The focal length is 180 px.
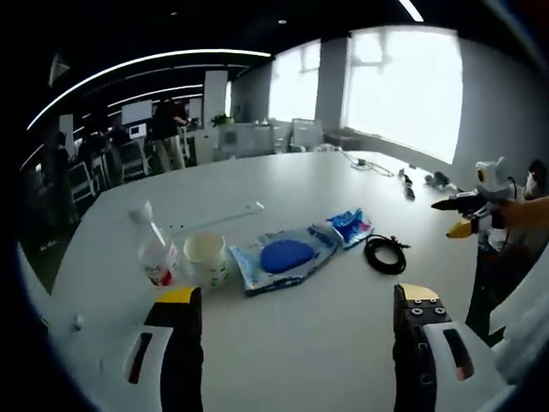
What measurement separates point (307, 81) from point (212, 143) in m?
2.134

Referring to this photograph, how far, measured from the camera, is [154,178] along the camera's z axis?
0.704 metres

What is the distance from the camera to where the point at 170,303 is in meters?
0.075

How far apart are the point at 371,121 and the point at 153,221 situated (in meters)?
2.583

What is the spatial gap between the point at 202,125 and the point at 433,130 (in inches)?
216.26

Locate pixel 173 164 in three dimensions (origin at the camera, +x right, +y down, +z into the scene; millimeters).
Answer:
(-1714, -681, 2153)

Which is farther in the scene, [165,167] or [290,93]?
[290,93]

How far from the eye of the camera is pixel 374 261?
1.135ft

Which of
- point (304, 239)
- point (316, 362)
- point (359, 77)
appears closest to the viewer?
point (316, 362)

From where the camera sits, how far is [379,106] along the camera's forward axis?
6.326ft

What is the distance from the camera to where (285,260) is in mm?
331

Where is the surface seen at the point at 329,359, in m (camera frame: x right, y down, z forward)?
(0.050, 0.198, 0.181)

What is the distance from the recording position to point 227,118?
2967 mm

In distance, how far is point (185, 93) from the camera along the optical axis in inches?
152.29

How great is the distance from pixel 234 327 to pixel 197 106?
19.603 feet

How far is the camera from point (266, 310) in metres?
0.249

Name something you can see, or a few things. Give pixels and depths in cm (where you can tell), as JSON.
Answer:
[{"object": "thin white strip", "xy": [214, 219], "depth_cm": 45.2}, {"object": "blue packet", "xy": [350, 227], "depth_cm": 43.3}, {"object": "white cup", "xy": [206, 257]}, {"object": "clear plastic bottle", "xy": [154, 249]}, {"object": "black cable coil", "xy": [383, 253]}, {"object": "white table", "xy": [325, 335], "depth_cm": 21.5}]

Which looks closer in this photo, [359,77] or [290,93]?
[359,77]
